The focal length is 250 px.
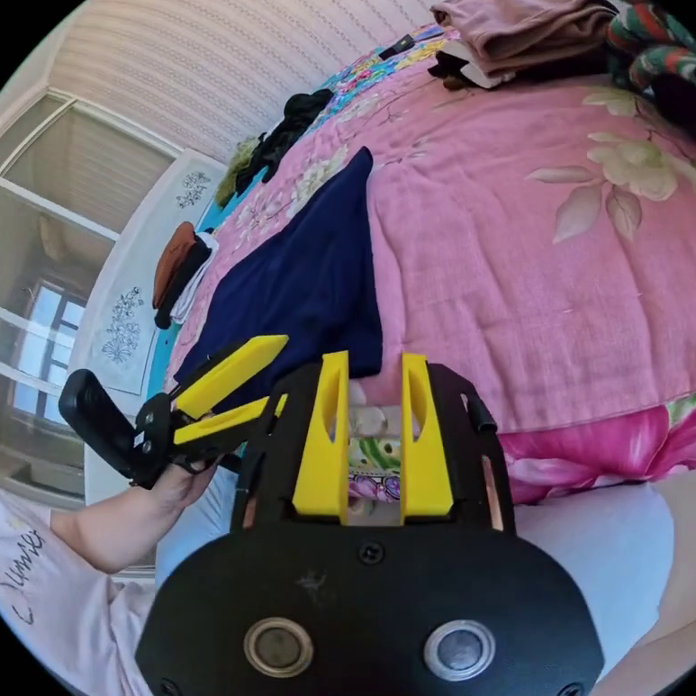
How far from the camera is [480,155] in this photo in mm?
172

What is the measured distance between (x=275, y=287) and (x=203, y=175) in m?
1.93

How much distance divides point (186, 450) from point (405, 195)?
0.28m

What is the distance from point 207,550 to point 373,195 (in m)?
0.30

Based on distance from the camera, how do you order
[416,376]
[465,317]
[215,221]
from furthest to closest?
1. [215,221]
2. [465,317]
3. [416,376]

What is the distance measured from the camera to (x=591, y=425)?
91 mm

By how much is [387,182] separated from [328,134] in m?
0.39

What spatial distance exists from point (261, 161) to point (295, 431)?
110.9 cm

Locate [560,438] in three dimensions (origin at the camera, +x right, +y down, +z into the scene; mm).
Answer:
(118, 50, 104)

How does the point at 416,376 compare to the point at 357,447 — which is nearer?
the point at 416,376

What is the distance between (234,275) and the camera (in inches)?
18.88

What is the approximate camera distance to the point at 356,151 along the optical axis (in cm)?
33.8

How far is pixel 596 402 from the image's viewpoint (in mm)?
89

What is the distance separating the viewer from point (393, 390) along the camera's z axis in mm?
174

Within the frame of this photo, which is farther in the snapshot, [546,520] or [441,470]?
[546,520]

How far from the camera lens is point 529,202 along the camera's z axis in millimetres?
129

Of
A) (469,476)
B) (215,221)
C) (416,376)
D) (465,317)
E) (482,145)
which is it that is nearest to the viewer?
(469,476)

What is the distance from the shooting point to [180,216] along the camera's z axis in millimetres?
1328

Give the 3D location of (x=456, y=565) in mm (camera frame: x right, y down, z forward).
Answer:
(21, 45, 37)

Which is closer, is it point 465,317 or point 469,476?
point 469,476

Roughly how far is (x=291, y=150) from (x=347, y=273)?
68.1cm

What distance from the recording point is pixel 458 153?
18.8cm

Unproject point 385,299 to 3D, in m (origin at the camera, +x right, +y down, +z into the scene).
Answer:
(0.029, -0.039, 0.195)
